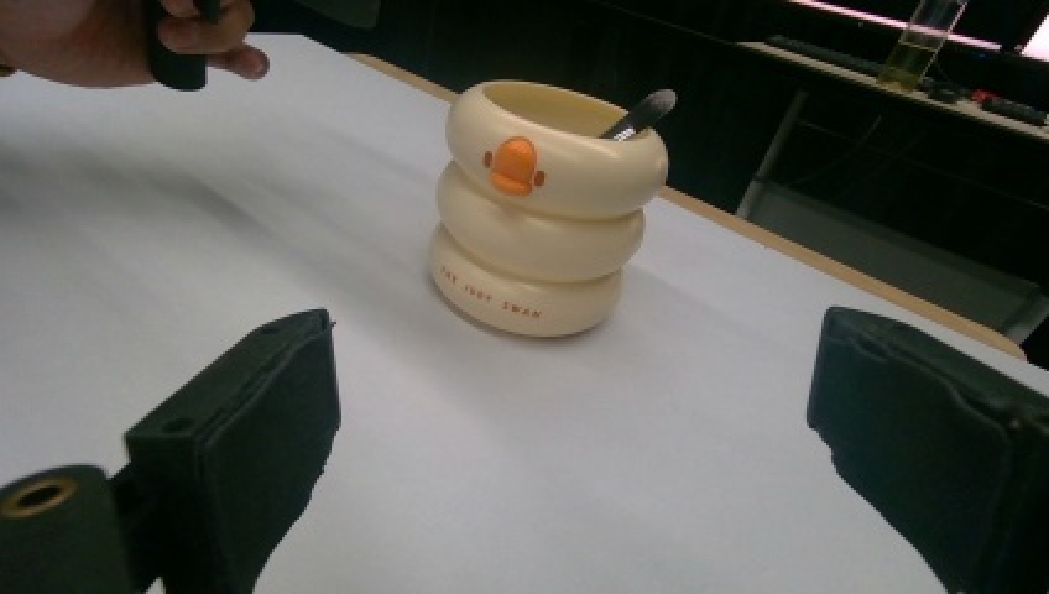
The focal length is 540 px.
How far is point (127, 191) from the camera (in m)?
0.29
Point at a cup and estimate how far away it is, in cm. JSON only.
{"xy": [548, 189], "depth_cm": 21.1}
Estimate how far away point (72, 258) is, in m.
0.23
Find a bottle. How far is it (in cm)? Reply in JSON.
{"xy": [919, 43], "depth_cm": 109.0}
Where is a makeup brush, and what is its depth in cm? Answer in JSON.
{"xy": [654, 107], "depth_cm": 24.5}
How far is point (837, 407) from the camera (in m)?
0.09
